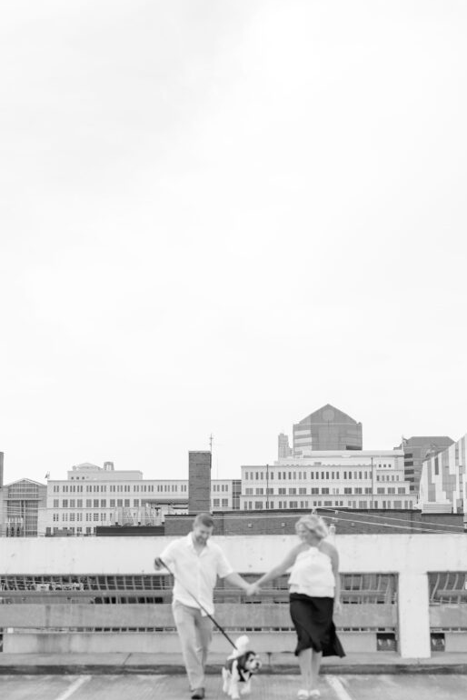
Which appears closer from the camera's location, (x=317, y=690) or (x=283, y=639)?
(x=317, y=690)

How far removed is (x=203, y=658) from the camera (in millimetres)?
8469

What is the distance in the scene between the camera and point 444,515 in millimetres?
66014

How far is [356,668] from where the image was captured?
9322 millimetres

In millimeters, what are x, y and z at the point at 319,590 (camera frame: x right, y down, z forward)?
(719, 2011, 8301)

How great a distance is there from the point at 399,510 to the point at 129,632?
5619 centimetres

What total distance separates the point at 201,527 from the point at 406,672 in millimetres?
2639

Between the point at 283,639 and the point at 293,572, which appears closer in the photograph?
the point at 293,572

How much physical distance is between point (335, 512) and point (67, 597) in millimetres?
64921

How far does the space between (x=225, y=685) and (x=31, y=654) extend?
2679mm

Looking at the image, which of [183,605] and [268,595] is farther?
[268,595]

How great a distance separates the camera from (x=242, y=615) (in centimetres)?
1023

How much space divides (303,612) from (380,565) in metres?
1.79

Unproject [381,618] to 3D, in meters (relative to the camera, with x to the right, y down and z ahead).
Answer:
(1.51, 2.75, 10.16)

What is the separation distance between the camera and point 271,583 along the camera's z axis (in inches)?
440

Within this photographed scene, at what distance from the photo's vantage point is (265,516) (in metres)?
67.1

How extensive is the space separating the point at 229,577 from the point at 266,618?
2.09 metres

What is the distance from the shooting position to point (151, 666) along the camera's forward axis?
931cm

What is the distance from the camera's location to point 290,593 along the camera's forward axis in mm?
8468

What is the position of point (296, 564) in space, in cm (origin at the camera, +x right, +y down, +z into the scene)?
(53, 181, 839)

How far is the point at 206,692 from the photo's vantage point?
27.9 ft
